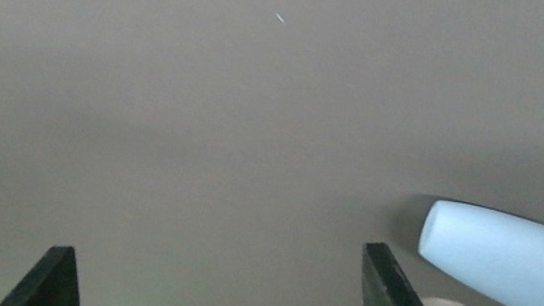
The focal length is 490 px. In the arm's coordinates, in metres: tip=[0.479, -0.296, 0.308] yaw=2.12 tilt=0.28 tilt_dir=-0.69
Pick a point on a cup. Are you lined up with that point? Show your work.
Cup: at (497, 258)
Going straight down, the gripper lands at: (330, 97)
Offset right in the picture ≈ 0.142 m
Offset up in the picture ≈ -0.117 m
Picture right, in the arm's axes = (cos(yaw), sin(yaw)) = (cos(2.12), sin(2.12)) = (-0.522, 0.853)
Picture up, in the arm's axes = (-sin(yaw), cos(yaw)) = (-0.853, -0.522)
Move = offset right · picture right + offset up · picture up = 0.142 · (-0.522, 0.853) + (-0.117) · (-0.853, -0.522) = (0.026, 0.182) m
Goal = tip + move = (0.479, -0.296) + (0.026, 0.182) = (0.505, -0.114) m
Length of the move = √(0.026² + 0.182²) = 0.184 m
Lined up (within 0.02 m)? 0.184 ≥ 0.02, so no
